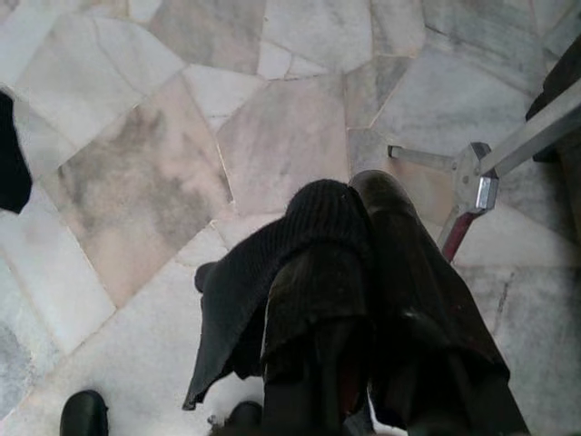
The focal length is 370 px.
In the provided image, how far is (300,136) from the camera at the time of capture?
2.605ft

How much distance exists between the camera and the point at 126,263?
2.286ft

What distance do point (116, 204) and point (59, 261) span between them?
0.483 ft

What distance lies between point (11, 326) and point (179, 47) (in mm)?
672

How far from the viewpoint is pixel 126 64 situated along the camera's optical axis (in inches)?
32.85

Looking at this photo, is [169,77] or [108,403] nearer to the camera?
[108,403]

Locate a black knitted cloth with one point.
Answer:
(264, 291)

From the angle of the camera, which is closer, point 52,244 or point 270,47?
point 52,244

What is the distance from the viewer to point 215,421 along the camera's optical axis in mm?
630

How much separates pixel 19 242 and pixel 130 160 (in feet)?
0.849

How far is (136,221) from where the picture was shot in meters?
0.722

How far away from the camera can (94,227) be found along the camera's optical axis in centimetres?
71.4

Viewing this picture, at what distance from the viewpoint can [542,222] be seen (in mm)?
776

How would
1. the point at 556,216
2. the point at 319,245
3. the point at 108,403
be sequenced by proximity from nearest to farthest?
the point at 319,245, the point at 108,403, the point at 556,216

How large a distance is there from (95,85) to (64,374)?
598 millimetres

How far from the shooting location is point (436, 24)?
2.955 ft

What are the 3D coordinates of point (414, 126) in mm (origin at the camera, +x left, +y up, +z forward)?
(-272, 197, 816)

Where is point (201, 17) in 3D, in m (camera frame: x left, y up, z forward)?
(0.223, 0.480, 0.883)
